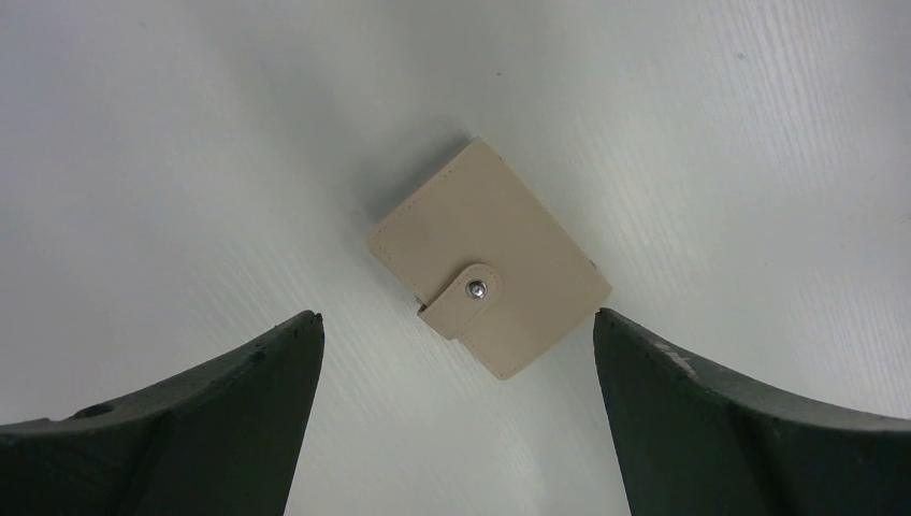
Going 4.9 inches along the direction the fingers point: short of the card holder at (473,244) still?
no
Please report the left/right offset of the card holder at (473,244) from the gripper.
right 0.3 inches
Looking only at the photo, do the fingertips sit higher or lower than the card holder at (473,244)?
lower
